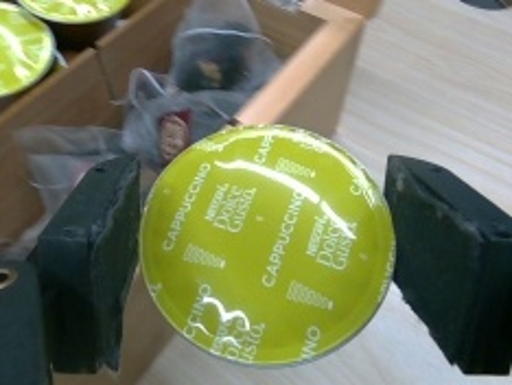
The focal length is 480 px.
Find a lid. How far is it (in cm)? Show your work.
Position in the image: (268, 235)
Edges: (141, 246), (392, 246)
Apparent size = 392 - 141 = 251 px
Real size ≈ 4.6 cm
Depth = focal length * real size / apparent size = 480 * 4.6 / 251 = 8.8 cm
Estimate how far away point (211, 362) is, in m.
0.19
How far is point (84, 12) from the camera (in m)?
0.21
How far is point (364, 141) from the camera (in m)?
0.25
